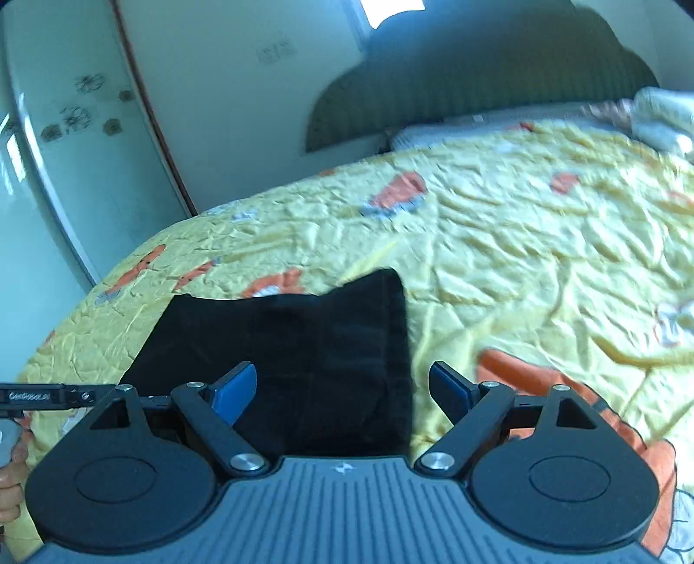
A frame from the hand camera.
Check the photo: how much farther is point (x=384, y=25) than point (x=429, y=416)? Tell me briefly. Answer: Around 85.7 centimeters, I think.
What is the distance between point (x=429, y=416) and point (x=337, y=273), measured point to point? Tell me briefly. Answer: roughly 20.0 centimeters
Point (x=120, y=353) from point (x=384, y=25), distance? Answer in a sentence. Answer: It comes to 146.1 centimeters.
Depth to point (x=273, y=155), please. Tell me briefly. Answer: 143.5 centimeters, roughly.
